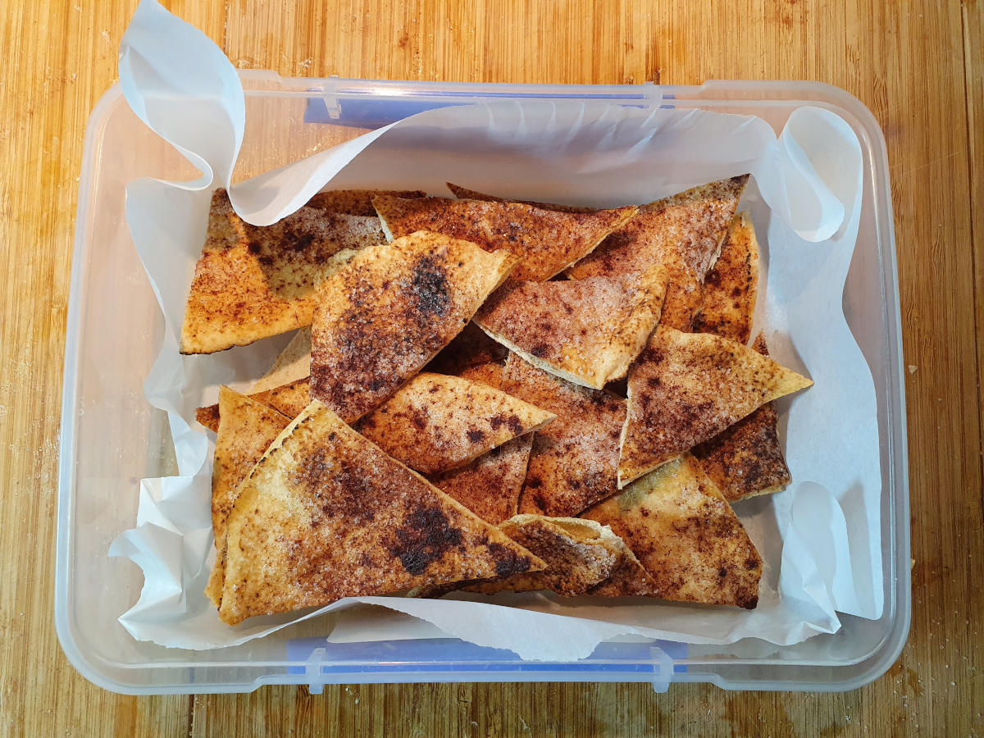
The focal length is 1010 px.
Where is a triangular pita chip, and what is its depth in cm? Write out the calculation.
Pixel: (346, 526)
Opposite edges: (228, 520), (541, 564)
Size in the image = √((541 - 228)² + (564 - 520)²) = 316 px
Actual size ≈ 10.5 cm
Depth = focal length · actual size / size in the image = 1010 · 10.5 / 316 = 33.6 cm
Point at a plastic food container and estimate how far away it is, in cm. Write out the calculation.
Pixel: (303, 650)
Opposite edges: (67, 403), (905, 438)
Size in the image = √((905 - 67)² + (438 - 403)²) = 839 px
Actual size ≈ 29.2 cm
Depth = focal length · actual size / size in the image = 1010 · 29.2 / 839 = 35.2 cm
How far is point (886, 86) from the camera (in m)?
0.383
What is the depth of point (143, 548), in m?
0.338
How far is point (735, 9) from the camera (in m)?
0.383
